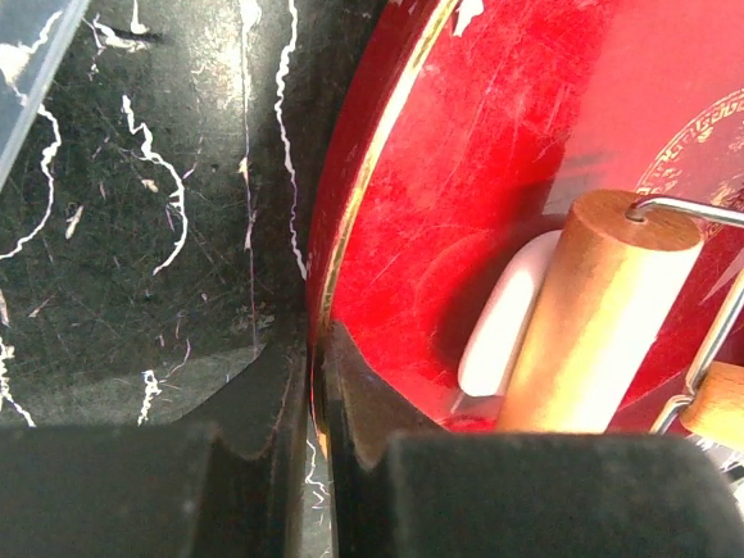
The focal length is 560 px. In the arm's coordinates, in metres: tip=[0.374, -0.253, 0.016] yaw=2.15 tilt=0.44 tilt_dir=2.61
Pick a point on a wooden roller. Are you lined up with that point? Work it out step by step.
Wooden roller: pixel (622, 258)
Going straight down, the gripper lands at: (313, 326)
Offset right in the image ≈ 0.067 m
Offset up in the image ≈ 0.026 m
Image right, in the arm's axes = (cos(yaw), sin(yaw)) = (cos(2.15), sin(2.15)) = (-0.547, 0.837)
Image up, in the arm's axes = (-sin(yaw), cos(yaw)) = (-0.837, -0.547)
Move = offset right · image right + offset up · image up = 0.067 · (-0.547, 0.837) + 0.026 · (-0.837, -0.547) = (-0.058, 0.042) m
New position = tip + move = (0.374, -0.253) + (-0.058, 0.042) = (0.316, -0.211) m
Length of the move = √((-0.058)² + 0.042²) = 0.072 m
Lined up (within 0.02 m)? 0.072 ≥ 0.02, so no
